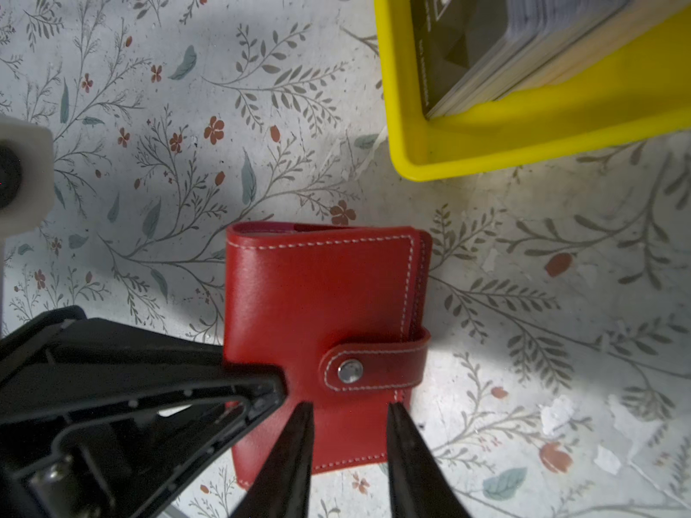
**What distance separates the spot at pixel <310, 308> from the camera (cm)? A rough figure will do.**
Approx. 10 cm.

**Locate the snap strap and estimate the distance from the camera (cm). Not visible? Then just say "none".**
<372, 365>, 11 cm

